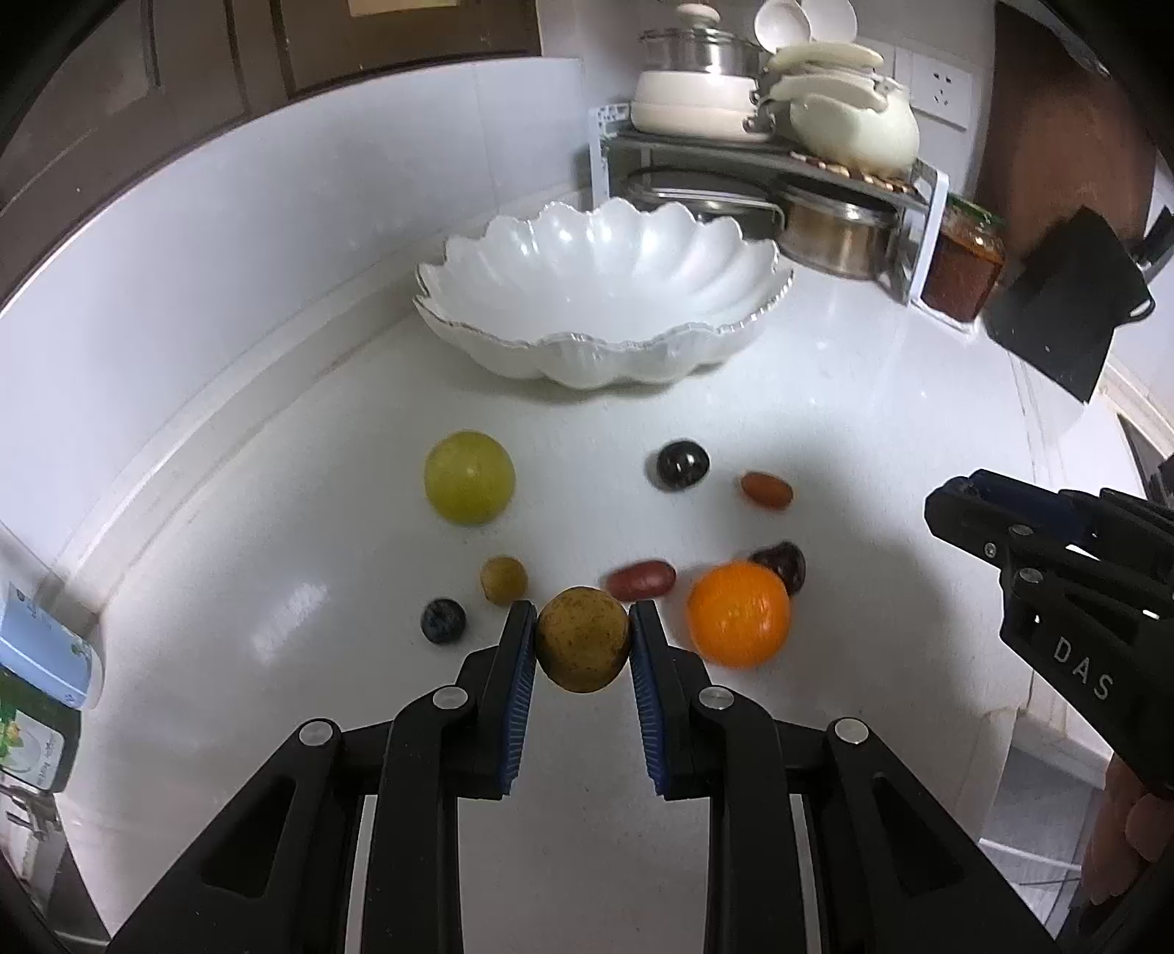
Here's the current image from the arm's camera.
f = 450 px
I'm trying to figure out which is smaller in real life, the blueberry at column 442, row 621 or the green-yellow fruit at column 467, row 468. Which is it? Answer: The blueberry
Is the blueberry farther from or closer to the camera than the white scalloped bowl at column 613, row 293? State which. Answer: Closer
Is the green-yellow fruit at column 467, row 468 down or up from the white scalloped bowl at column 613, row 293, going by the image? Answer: Down
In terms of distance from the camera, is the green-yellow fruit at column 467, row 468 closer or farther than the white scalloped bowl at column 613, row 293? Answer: Closer
